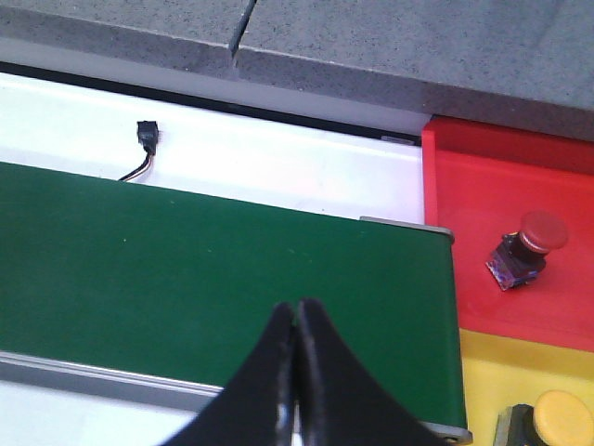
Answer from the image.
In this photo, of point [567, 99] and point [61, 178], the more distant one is point [567, 99].
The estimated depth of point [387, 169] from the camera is 0.507 m.
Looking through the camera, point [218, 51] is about 0.463 m away.
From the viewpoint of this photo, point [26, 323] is 0.301 m away.
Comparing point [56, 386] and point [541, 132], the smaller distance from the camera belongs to point [56, 386].
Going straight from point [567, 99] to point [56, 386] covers 0.517 m.
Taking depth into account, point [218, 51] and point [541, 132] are 0.344 m apart.
